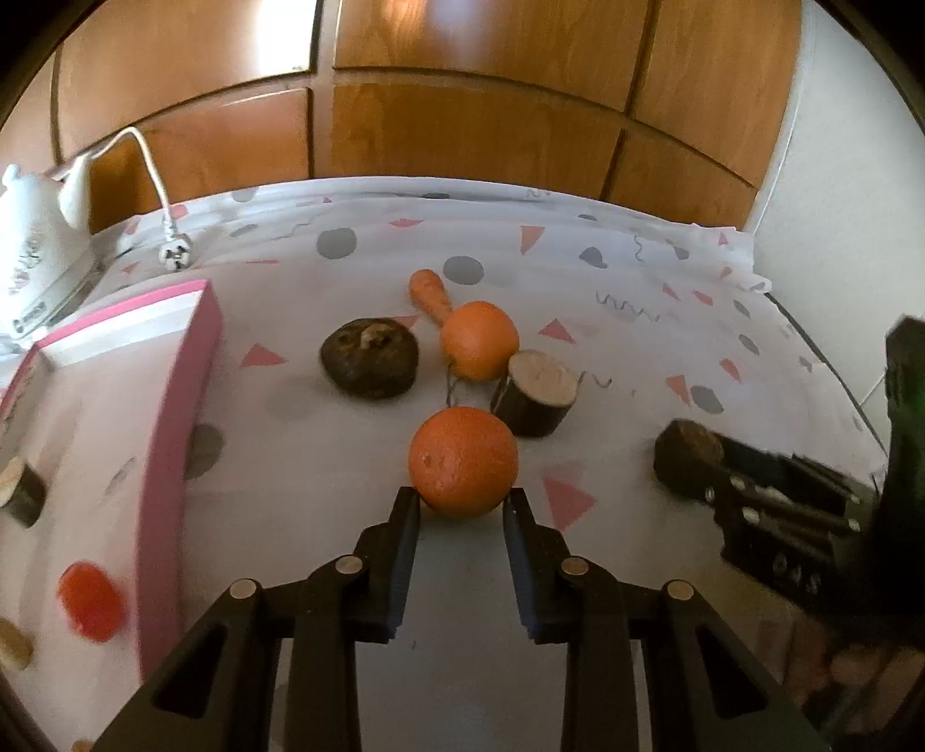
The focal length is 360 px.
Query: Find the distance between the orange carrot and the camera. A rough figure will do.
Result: 214mm
